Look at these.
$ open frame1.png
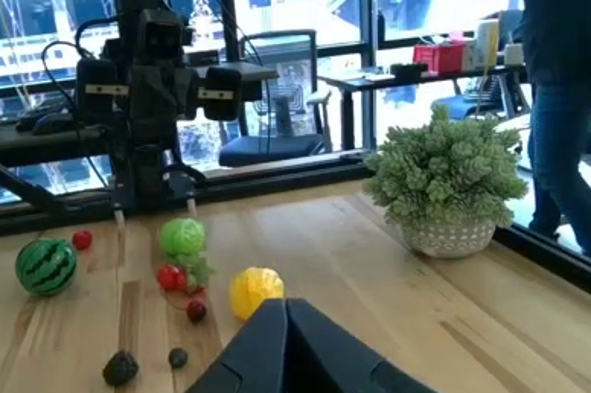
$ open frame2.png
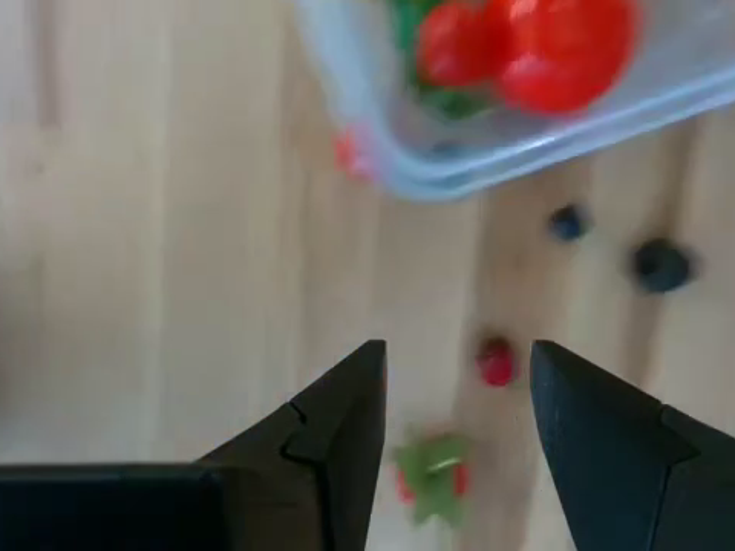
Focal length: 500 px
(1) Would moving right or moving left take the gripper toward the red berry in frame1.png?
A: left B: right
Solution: A
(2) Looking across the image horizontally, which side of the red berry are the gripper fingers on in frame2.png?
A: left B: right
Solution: A
